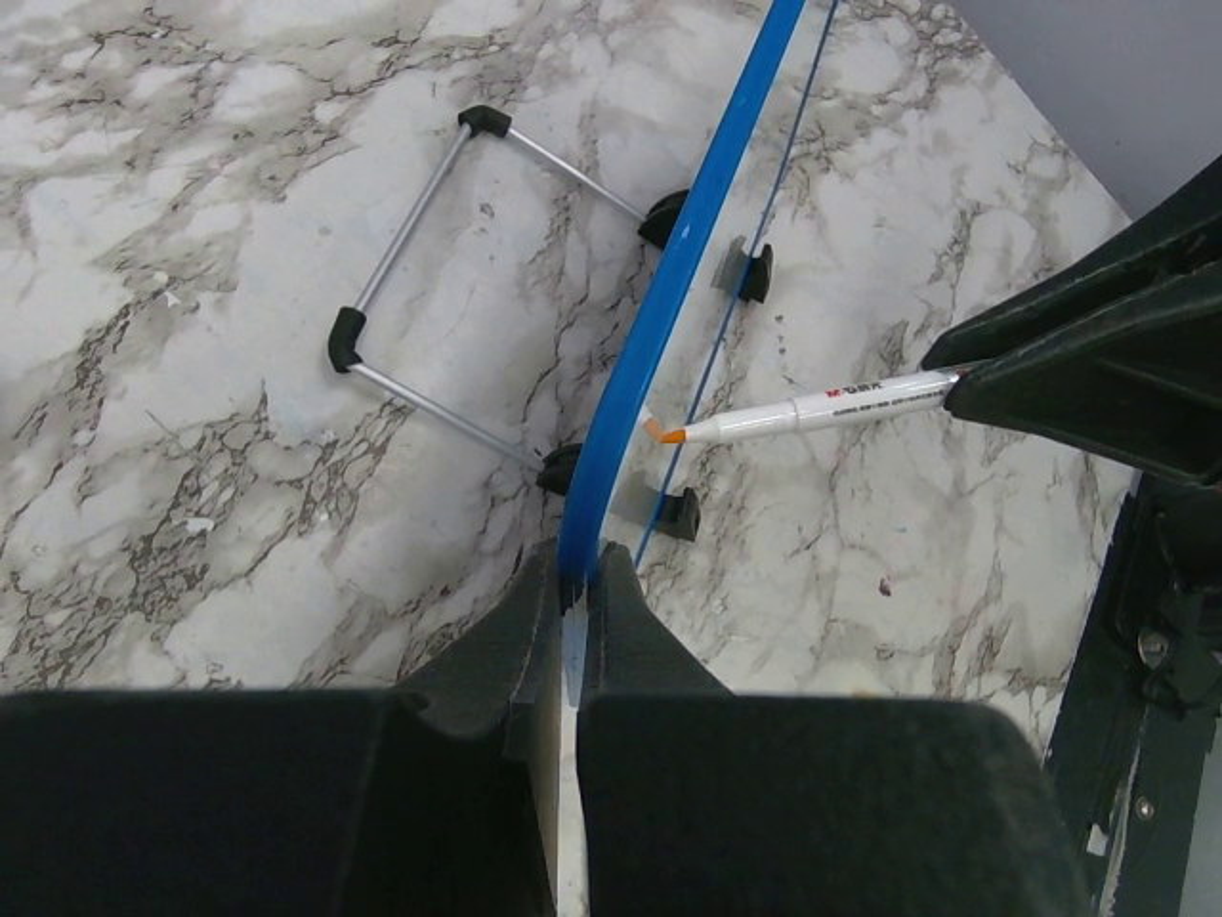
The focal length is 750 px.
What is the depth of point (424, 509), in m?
0.297
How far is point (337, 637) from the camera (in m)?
0.271
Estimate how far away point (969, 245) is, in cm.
50.6
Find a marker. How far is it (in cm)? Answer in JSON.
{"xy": [881, 400], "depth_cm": 19.4}
